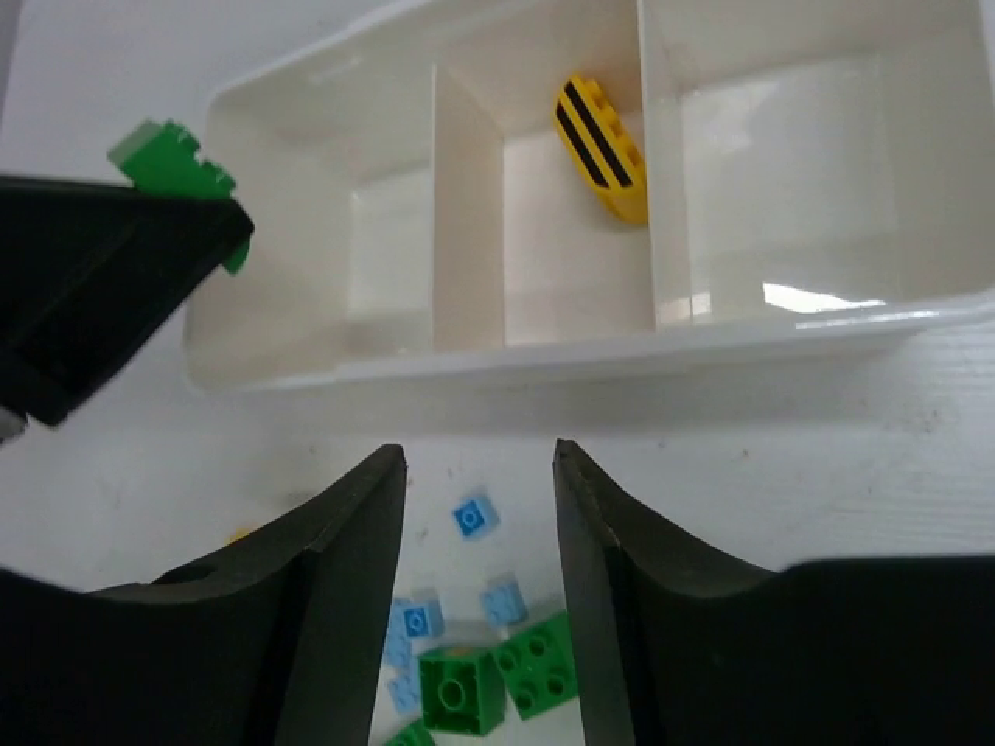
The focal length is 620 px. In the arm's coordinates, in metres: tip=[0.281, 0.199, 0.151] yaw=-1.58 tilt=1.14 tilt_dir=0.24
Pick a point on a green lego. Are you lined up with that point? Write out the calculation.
Green lego: at (537, 667)
Spot straight below the gripper: (633, 476)
Offset right in the image: about -0.039 m
Offset up in the image: about -0.075 m
Image right, in the arm's axes = (cos(yaw), sin(yaw)) = (cos(-1.58), sin(-1.58)) = (-0.009, -1.000)
Image up, in the arm's axes = (-sin(yaw), cos(yaw)) = (1.000, -0.009)
Move = offset right * image right + offset up * image up = -0.039 * (-0.009, -1.000) + (-0.075) * (1.000, -0.009) = (-0.075, 0.040) m
Target = tip + move = (0.281, 0.199) + (-0.075, 0.040) = (0.206, 0.239) m
Distance to move = sqrt((-0.075)^2 + 0.040^2) = 0.085 m
Lined up (within 0.02 m)? 0.085 >= 0.02, so no
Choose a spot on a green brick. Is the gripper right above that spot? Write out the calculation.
Green brick: at (157, 156)
Spot straight below the gripper: (633, 476)
Offset right in the image: about -0.102 m
Offset up in the image: about 0.098 m
Image right, in the arm's axes = (cos(yaw), sin(yaw)) = (cos(-1.58), sin(-1.58)) = (-0.009, -1.000)
Image up, in the arm's axes = (-sin(yaw), cos(yaw)) = (1.000, -0.009)
Move = offset right * image right + offset up * image up = -0.102 * (-0.009, -1.000) + 0.098 * (1.000, -0.009) = (0.099, 0.101) m
Target = tip + move = (0.281, 0.199) + (0.099, 0.101) = (0.380, 0.300) m
Distance to move = sqrt(0.099^2 + 0.101^2) = 0.141 m
Lined up (within 0.02 m)? 0.141 >= 0.02, so no
